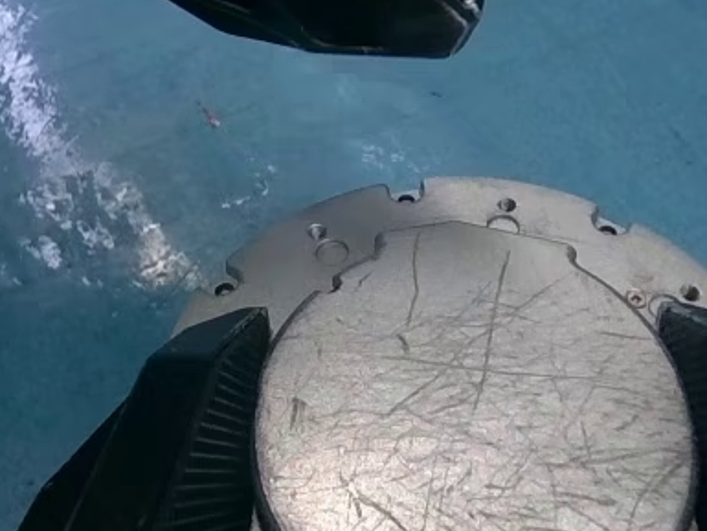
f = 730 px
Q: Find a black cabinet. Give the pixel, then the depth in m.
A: Not visible.
Q: Locate the round grey lid and estimate the distance from the camera (m).
A: (472,414), 0.087 metres
Q: Is point (292,81) more than 0.1 metres from where the picture was taken?
A: Yep.
Q: Which is farther away in this picture, point (307,13) or point (56,377)?
A: point (56,377)
